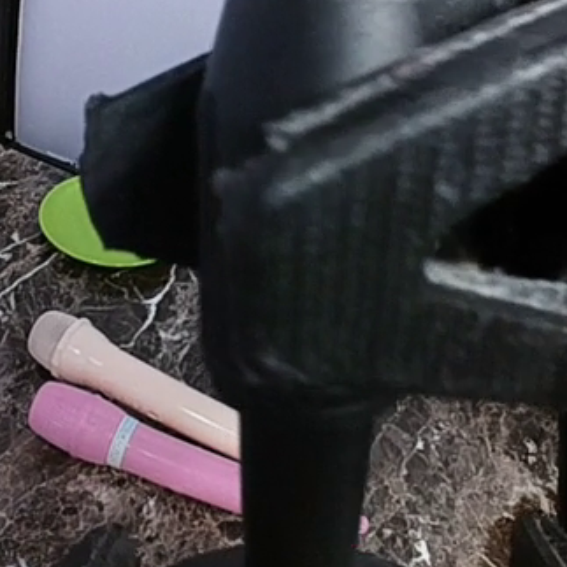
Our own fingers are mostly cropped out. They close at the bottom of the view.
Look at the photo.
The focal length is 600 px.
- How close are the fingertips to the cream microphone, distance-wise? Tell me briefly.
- roughly 35.2cm
